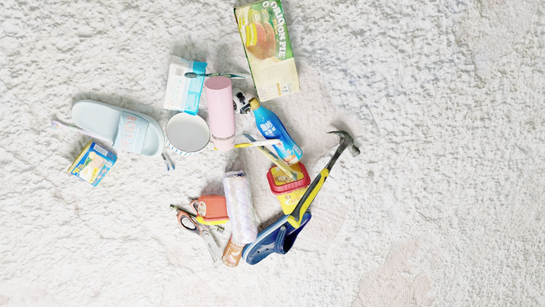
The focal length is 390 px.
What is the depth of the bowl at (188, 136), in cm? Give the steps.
Edges: (165, 134), (210, 134)
Actual span ~ 11.8 cm
Apparent span = 210 - 165 = 45 px
Distance from the camera = focal length * actual span / apparent span = 390 * 11.8 / 45 = 102.3 cm
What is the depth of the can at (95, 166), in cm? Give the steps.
Edges: (103, 148), (82, 179)
Actual span ~ 10.1 cm
Apparent span = sqrt((103 - 82)**2 + (179 - 148)**2) = 37 px
Distance from the camera = focal length * actual span / apparent span = 390 * 10.1 / 37 = 106.5 cm
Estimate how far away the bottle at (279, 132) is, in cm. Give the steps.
Edges: (250, 99), (297, 162)
Actual span ~ 21.8 cm
Apparent span = sqrt((297 - 250)**2 + (162 - 99)**2) = 79 px
Distance from the camera = focal length * actual span / apparent span = 390 * 21.8 / 79 = 107.6 cm
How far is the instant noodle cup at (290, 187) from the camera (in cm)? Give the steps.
Edges: (271, 167), (292, 211)
Actual span ~ 14.3 cm
Apparent span = sqrt((292 - 271)**2 + (211 - 167)**2) = 49 px
Distance from the camera = focal length * actual span / apparent span = 390 * 14.3 / 49 = 113.8 cm
